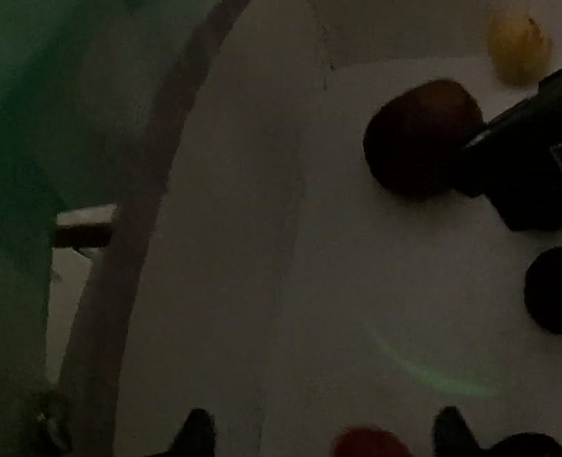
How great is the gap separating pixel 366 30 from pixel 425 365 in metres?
0.21

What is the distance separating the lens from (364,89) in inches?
10.17

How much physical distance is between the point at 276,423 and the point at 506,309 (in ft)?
0.37

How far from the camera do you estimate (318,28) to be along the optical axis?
10.31 inches

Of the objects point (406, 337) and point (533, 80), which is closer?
point (406, 337)

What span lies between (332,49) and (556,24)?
15.1cm

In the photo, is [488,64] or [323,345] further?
[488,64]

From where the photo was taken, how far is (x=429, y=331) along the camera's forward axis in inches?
6.66

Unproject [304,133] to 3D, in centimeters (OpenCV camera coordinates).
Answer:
(1.3, -5.6, 24.5)

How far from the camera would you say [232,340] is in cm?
17.2

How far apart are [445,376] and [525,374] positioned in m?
0.03

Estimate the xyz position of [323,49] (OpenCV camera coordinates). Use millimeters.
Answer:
(26, -123, 273)

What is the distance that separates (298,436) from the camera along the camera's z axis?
6.52 inches

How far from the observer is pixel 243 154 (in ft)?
0.62

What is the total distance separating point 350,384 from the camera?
168mm

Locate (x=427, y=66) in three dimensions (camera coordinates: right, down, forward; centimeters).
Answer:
(9.2, -11.0, 25.6)

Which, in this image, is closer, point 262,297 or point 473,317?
point 473,317

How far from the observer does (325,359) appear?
0.584 ft

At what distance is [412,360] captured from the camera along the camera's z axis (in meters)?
0.17

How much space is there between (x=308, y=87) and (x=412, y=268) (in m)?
0.13

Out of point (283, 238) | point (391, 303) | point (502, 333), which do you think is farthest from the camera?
point (283, 238)

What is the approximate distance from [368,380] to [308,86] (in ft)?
0.57

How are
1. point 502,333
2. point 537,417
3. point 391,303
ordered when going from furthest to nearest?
point 391,303
point 502,333
point 537,417
